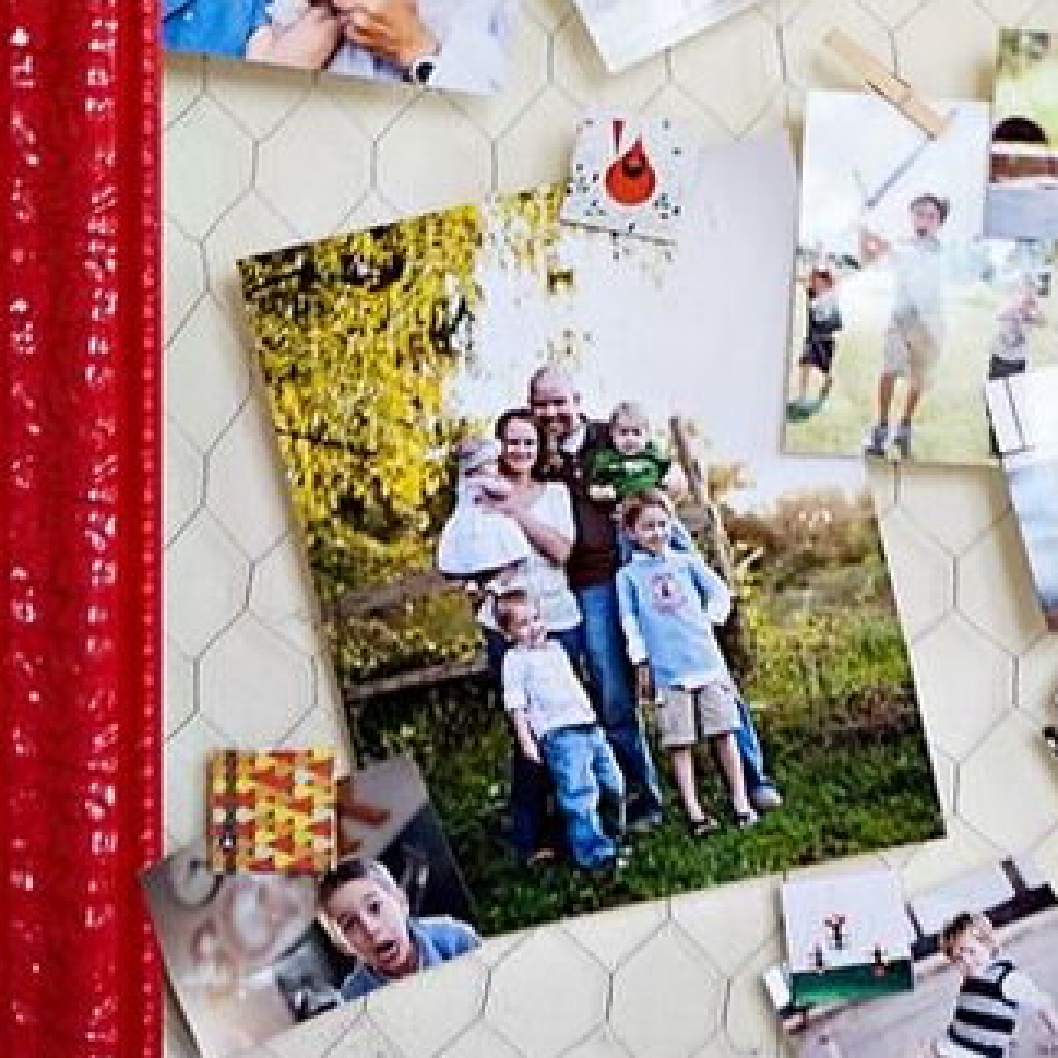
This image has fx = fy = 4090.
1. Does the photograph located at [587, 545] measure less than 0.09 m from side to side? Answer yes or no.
No
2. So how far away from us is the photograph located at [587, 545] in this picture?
It's 1.43 m away.
